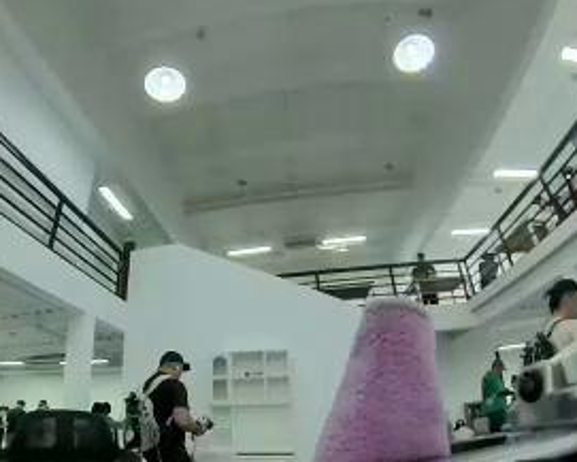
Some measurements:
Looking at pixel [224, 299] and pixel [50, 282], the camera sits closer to pixel [50, 282].
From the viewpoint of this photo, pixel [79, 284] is 2.88 meters away.
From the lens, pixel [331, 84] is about 5.08 meters away.
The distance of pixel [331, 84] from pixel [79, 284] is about 4.54 meters.
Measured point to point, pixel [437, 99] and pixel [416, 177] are 2.03 meters apart.
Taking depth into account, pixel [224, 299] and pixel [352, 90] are 3.81 meters apart.
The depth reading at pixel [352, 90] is 5.19 meters.
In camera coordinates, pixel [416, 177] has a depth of 7.00 meters.
